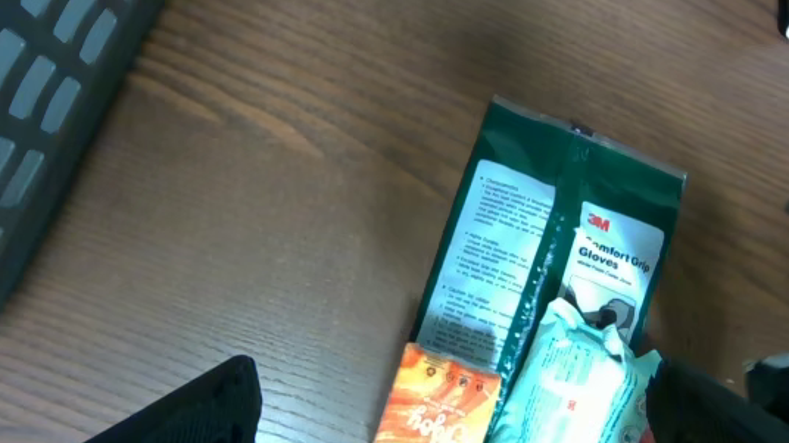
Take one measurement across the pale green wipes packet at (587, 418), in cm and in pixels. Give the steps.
Real size ≈ 7.4 cm
Edges: (513, 386), (637, 440)
Size in the image = √((637 - 513)² + (440 - 386)²) = 135 px
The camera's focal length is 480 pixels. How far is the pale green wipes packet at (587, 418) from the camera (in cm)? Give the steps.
Distance from the camera = focal length · real size / size in the image = 480 · 7.4 / 135 = 26.3 cm
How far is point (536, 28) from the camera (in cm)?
31.6
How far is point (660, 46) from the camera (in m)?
0.330
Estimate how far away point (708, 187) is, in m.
0.321
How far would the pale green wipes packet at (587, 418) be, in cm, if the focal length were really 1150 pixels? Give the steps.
Distance from the camera = focal length · real size / size in the image = 1150 · 7.4 / 135 = 63.0 cm
